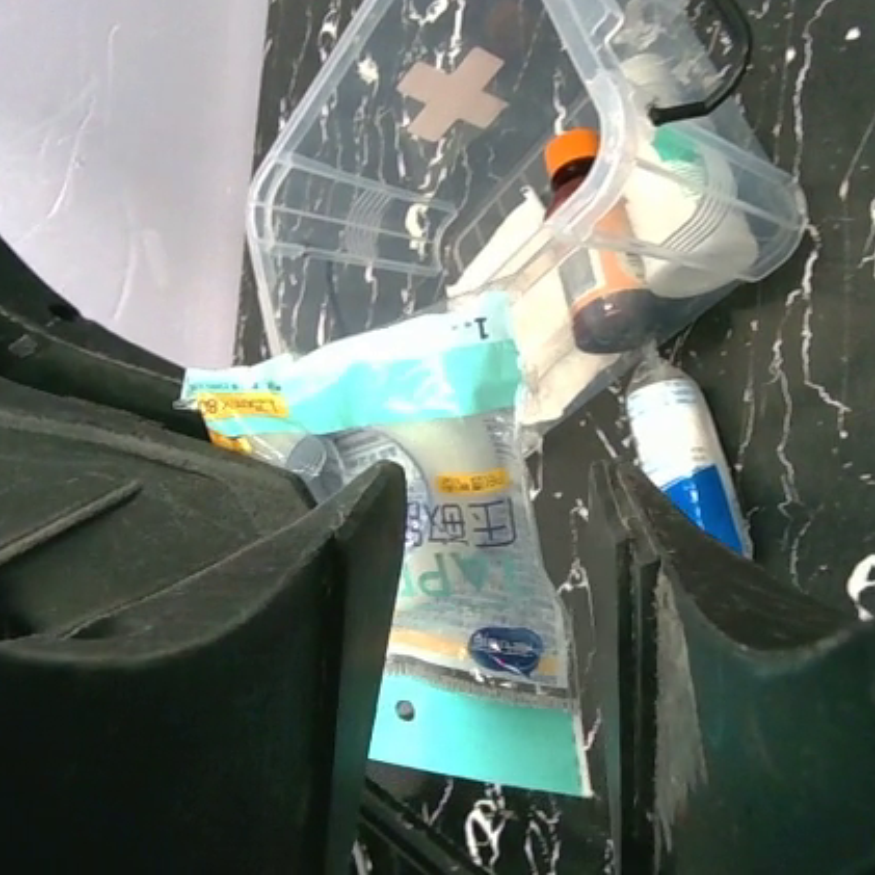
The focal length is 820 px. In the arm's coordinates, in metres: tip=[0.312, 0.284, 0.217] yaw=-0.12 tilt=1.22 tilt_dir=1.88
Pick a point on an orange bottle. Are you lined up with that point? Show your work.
Orange bottle: pixel (610, 298)
Going straight down, the gripper lands at: (495, 476)
Offset right in the picture ≈ -0.107 m (measured in the arm's xy plane; from this camera angle, the point appears right of the landing spot)
Offset up in the picture ≈ 0.078 m
Picture right, in the arm's axes = (cos(yaw), sin(yaw)) = (cos(-0.12), sin(-0.12)) = (0.993, -0.120)
Picture up, in the arm's axes = (-sin(yaw), cos(yaw)) = (0.120, 0.993)
Move = offset right × picture right + offset up × picture up = -0.107 × (0.993, -0.120) + 0.078 × (0.120, 0.993) = (-0.097, 0.090) m
Goal = tip + move = (0.312, 0.284) + (-0.097, 0.090) = (0.215, 0.374) m
Distance to move = √((-0.097)² + 0.090²) = 0.132 m
Lined up (within 0.02 m)? 0.132 ≥ 0.02, so no
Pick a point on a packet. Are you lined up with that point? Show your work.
Packet: pixel (476, 703)
Going straight down, the gripper lands at: (495, 476)
Offset right in the picture ≈ -0.015 m
Offset up in the picture ≈ -0.044 m
Picture right, in the arm's axes = (cos(yaw), sin(yaw)) = (cos(-0.12), sin(-0.12)) = (0.993, -0.120)
Picture up, in the arm's axes = (-sin(yaw), cos(yaw)) = (0.120, 0.993)
Move = offset right × picture right + offset up × picture up = -0.015 × (0.993, -0.120) + (-0.044) × (0.120, 0.993) = (-0.020, -0.042) m
Goal = tip + move = (0.312, 0.284) + (-0.020, -0.042) = (0.292, 0.242) m
Distance to move = √((-0.020)² + (-0.042)²) = 0.047 m
Lined up (within 0.02 m)? 0.047 ≥ 0.02, so no
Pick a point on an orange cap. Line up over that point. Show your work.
Orange cap: pixel (572, 146)
Going straight down, the gripper lands at: (495, 476)
Offset right in the picture ≈ -0.132 m (measured in the arm's xy plane; from this camera angle, the point appears right of the landing spot)
Offset up in the picture ≈ 0.154 m
Picture right, in the arm's axes = (cos(yaw), sin(yaw)) = (cos(-0.12), sin(-0.12)) = (0.993, -0.120)
Picture up, in the arm's axes = (-sin(yaw), cos(yaw)) = (0.120, 0.993)
Move = offset right × picture right + offset up × picture up = -0.132 × (0.993, -0.120) + 0.154 × (0.120, 0.993) = (-0.113, 0.169) m
Goal = tip + move = (0.312, 0.284) + (-0.113, 0.169) = (0.199, 0.453) m
Distance to move = √((-0.113)² + 0.169²) = 0.203 m
Lined up before moving (within 0.02 m)? 0.203 ≥ 0.02, so no
